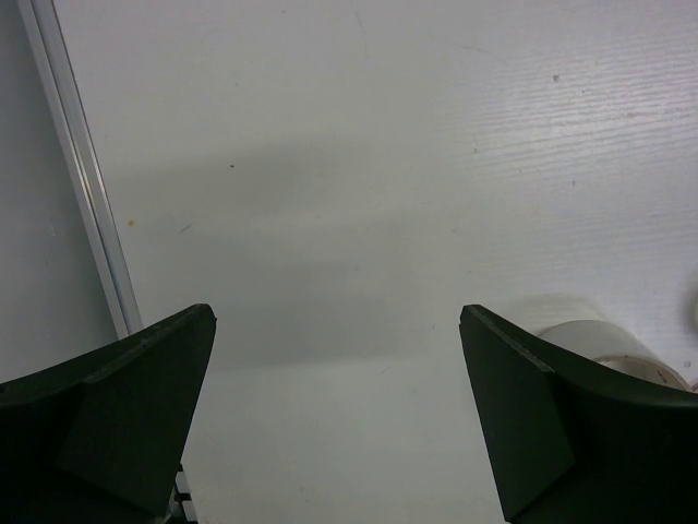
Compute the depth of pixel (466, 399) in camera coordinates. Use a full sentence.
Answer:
Pixel (466, 399) has a depth from the camera of 28.2 centimetres.
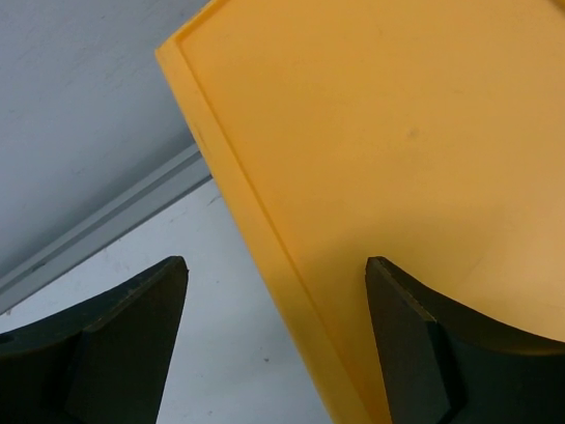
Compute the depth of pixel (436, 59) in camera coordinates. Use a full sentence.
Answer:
Pixel (436, 59) has a depth from the camera of 15.8 centimetres.
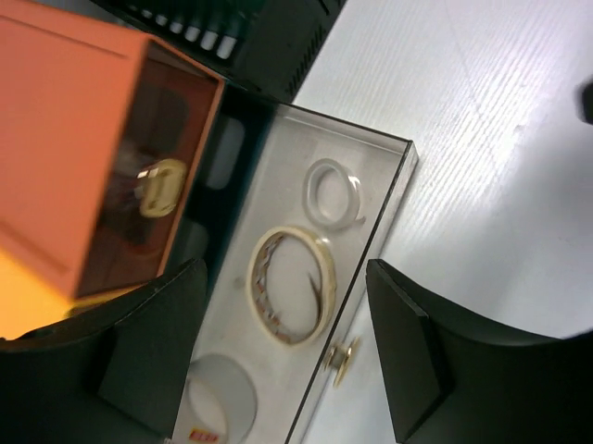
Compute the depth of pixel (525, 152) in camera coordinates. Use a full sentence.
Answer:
Pixel (525, 152) has a depth from the camera of 25.1 centimetres.
